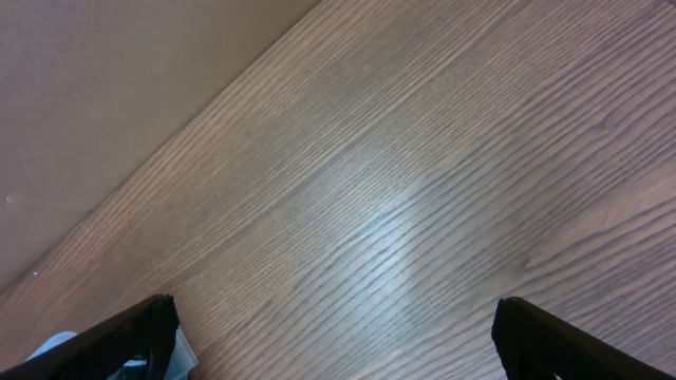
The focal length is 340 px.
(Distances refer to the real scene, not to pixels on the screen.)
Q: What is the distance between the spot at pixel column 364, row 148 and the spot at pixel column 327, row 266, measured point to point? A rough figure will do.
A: 14cm.
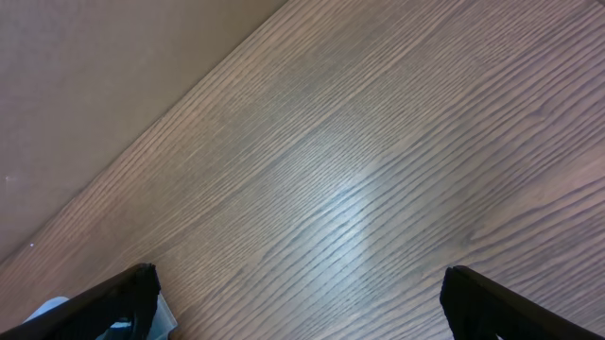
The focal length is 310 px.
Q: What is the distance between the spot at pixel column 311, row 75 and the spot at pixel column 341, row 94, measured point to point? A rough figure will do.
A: 5cm.
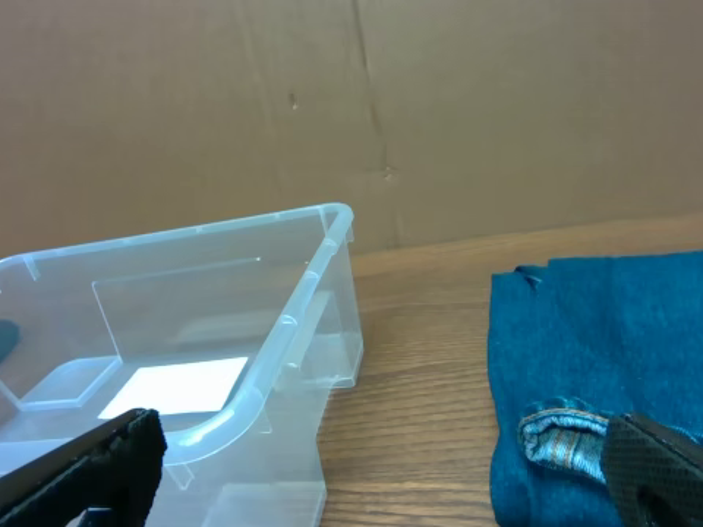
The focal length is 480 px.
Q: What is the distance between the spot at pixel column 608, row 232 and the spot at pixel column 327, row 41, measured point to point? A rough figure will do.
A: 41cm.
